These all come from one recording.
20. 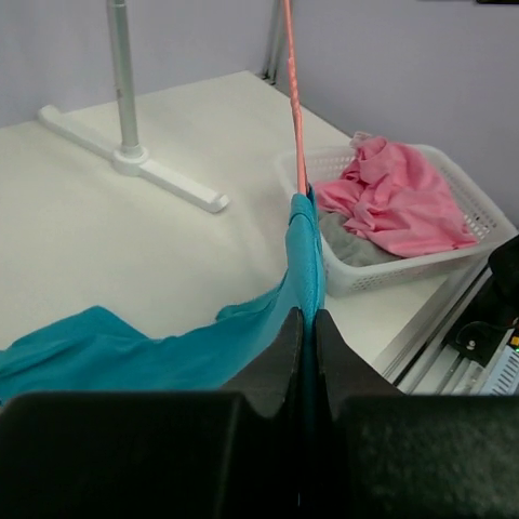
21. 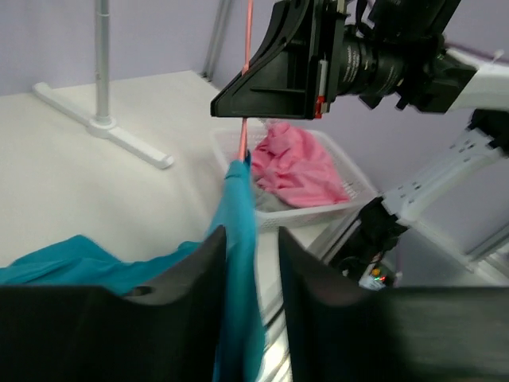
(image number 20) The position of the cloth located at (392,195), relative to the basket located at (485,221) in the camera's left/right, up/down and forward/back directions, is 17 centimeters to the left, 3 centimeters up and 6 centimeters back.
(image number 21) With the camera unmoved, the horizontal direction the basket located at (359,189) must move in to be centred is left.
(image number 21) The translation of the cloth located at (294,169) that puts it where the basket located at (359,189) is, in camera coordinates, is 17 centimeters to the right, 4 centimeters down and 9 centimeters forward.
